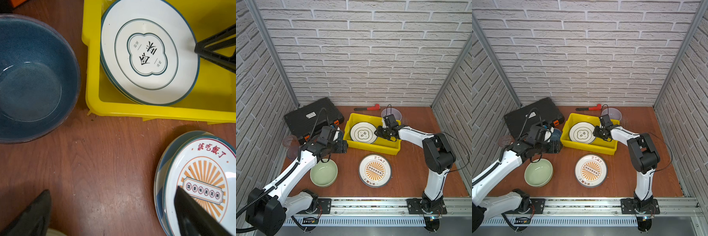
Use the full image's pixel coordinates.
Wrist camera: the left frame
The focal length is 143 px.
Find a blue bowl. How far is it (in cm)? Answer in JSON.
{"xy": [8, 78], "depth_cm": 20.8}
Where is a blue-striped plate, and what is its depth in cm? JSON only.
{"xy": [160, 180], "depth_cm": 24.1}
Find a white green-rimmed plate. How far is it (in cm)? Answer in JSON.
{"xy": [149, 50], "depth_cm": 27.4}
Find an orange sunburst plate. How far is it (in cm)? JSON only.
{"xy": [204, 180], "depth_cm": 27.4}
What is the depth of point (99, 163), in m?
0.238
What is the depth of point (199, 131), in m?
0.281
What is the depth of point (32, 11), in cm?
23.9
